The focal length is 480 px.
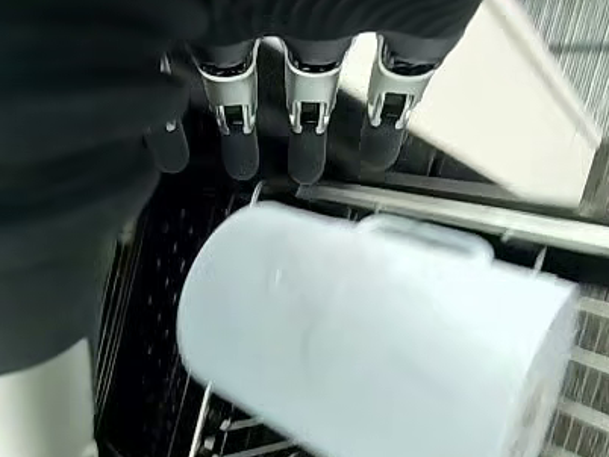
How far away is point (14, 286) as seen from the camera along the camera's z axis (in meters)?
0.051

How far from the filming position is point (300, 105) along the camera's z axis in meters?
0.137

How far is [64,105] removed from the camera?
0.045m

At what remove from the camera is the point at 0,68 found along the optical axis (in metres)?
0.040

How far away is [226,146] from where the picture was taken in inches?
6.00

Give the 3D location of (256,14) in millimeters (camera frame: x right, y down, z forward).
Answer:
(-7, -33, 74)

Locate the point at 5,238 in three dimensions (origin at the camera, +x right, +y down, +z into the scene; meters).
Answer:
(-0.030, 0.001, 0.047)

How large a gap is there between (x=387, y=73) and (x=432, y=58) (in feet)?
0.048

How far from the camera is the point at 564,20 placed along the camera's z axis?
0.659 meters

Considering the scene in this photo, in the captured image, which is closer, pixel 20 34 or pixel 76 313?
pixel 20 34

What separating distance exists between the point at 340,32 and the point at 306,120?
0.061 m

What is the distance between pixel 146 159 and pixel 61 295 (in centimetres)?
2.0

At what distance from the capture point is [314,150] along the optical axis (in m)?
0.156

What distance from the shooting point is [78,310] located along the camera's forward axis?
60mm
